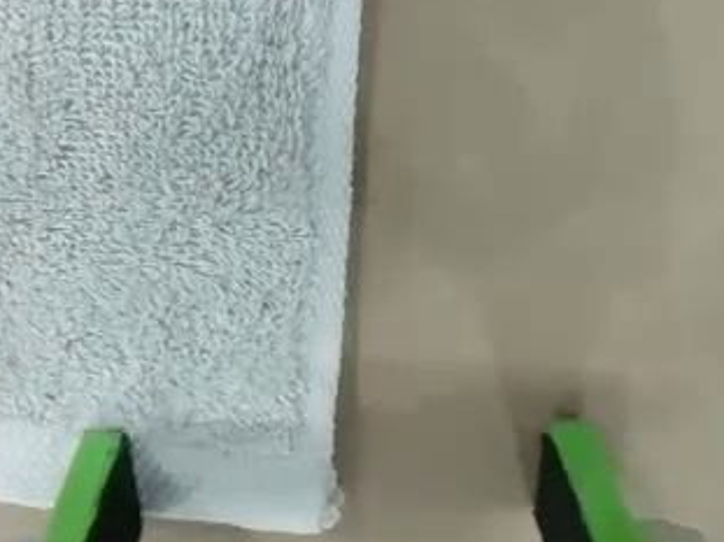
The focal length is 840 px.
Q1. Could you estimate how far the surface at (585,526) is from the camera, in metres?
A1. Maybe 0.11 m.

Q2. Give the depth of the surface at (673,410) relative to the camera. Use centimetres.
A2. Roughly 15 cm from the viewpoint.

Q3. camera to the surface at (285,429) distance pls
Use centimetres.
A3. Maybe 14 cm.

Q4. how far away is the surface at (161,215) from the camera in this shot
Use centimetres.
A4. Maybe 13 cm.

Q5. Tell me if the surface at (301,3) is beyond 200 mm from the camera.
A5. No

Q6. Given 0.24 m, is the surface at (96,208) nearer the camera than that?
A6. Yes

